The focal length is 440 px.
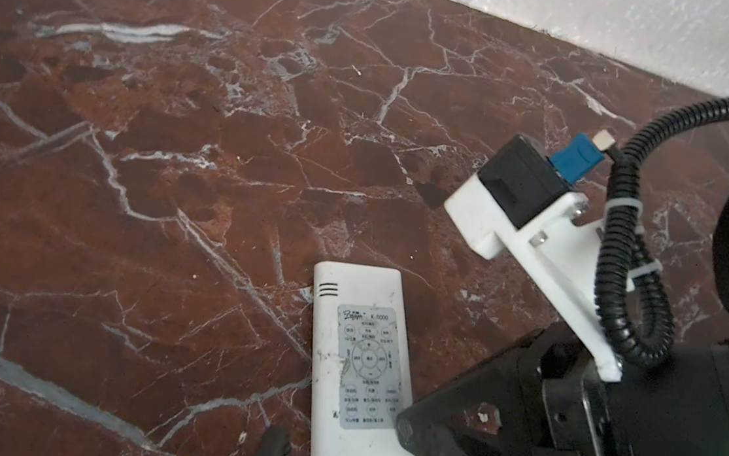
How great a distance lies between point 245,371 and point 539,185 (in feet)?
0.557

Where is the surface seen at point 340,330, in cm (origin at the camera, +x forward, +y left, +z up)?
(24.4, 1.3, -5.2)

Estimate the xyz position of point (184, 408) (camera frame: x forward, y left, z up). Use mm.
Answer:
(219, 88, -82)

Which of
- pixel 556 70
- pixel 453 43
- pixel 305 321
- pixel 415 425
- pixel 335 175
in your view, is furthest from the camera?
pixel 556 70

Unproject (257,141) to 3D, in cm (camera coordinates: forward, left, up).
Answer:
(31.0, 7.6, 5.8)

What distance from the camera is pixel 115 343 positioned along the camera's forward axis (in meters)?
0.223

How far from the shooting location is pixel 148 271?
244 millimetres

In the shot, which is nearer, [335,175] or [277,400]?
[277,400]

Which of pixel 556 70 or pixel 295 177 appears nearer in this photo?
pixel 295 177

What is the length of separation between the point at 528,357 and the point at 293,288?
14.2cm

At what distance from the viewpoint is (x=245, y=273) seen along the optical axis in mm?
261

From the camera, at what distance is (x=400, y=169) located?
341 millimetres

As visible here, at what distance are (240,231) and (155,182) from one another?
60 mm

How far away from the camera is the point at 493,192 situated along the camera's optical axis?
18.6cm

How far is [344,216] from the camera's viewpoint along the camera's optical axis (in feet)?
0.997

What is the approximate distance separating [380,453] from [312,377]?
0.048 metres

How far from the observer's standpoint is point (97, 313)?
22.7cm

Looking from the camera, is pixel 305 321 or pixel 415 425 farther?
pixel 305 321

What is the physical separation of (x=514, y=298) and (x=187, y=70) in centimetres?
28.5

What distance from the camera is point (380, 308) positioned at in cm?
25.9

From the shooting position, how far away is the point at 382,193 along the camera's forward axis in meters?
0.324

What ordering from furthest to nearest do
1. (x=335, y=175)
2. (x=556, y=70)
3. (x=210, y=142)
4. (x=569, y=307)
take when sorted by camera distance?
1. (x=556, y=70)
2. (x=335, y=175)
3. (x=210, y=142)
4. (x=569, y=307)

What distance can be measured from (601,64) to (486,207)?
45.9 centimetres
